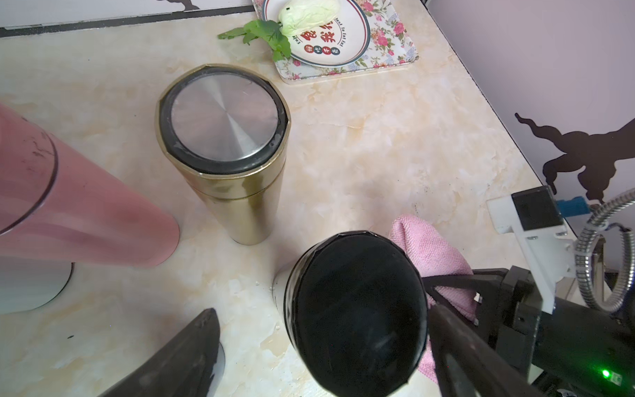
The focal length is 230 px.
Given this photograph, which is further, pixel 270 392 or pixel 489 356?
pixel 270 392

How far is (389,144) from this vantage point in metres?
0.409

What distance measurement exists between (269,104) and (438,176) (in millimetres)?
378

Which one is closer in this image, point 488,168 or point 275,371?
point 275,371

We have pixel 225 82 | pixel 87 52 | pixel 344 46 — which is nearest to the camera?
pixel 225 82

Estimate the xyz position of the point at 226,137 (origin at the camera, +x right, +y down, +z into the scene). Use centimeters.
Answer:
(-4.3, -2.7, 11.1)

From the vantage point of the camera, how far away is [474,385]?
0.066 metres

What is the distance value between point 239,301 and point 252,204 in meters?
0.189

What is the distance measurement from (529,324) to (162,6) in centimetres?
61.3

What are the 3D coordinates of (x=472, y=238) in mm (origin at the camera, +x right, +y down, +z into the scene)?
(260, 63, 391)

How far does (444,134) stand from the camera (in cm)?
44.6

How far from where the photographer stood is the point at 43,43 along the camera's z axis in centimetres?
32.2

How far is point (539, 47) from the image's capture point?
455mm

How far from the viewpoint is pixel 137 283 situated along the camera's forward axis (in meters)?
0.270

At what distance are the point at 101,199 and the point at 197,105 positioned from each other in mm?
93

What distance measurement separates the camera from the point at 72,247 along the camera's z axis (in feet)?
0.473

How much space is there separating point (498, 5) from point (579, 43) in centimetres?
17.4

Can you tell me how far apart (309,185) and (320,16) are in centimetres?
28.7

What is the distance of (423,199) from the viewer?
39.3 centimetres

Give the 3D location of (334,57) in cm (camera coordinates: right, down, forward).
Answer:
(3.2, -24.3, 42.5)

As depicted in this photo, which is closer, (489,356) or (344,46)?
(489,356)

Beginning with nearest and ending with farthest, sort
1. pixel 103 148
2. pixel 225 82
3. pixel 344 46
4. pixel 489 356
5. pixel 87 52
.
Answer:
pixel 489 356
pixel 225 82
pixel 103 148
pixel 87 52
pixel 344 46

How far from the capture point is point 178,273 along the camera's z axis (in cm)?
28.2
